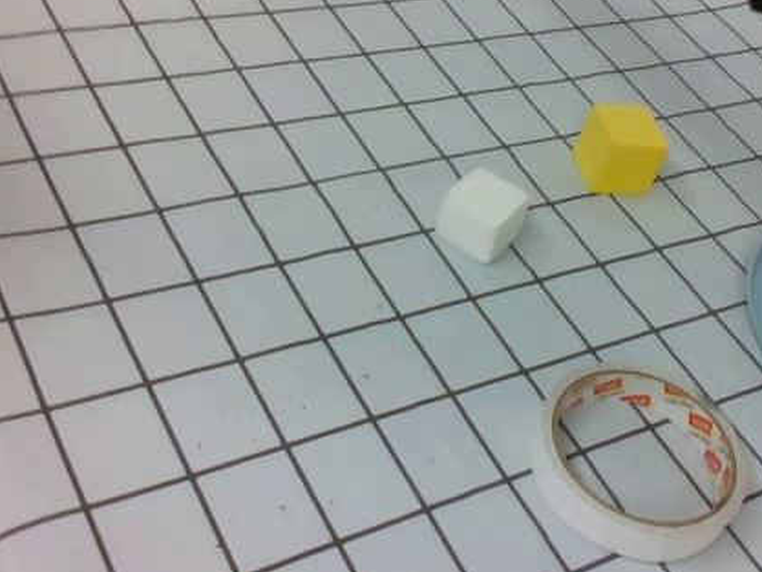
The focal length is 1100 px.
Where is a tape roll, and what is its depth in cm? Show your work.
Pixel: (636, 538)
Endpoints: (543, 417), (736, 513)
Span in pixels = √((736 − 543)² + (513 − 417)²) = 216 px
True span ≈ 8.5 cm
Distance from the camera = focal length × true span ÷ span in pixels = 1100 × 8.5 ÷ 216 = 43.3 cm
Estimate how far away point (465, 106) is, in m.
0.620
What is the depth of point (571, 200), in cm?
58.6
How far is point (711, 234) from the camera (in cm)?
59.5
